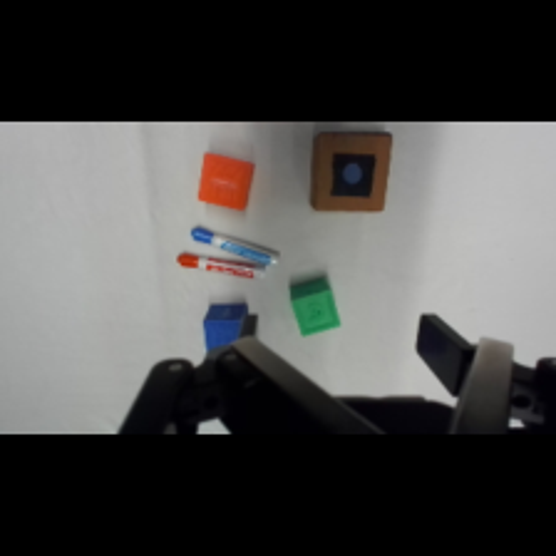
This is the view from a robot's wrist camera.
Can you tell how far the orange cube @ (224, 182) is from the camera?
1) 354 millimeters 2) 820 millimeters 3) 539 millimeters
1
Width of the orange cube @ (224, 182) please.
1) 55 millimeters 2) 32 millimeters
1
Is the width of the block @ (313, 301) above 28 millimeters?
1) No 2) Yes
2
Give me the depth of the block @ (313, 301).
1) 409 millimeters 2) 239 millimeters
1
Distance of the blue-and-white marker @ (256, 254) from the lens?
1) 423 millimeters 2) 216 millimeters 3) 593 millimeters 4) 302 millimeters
1
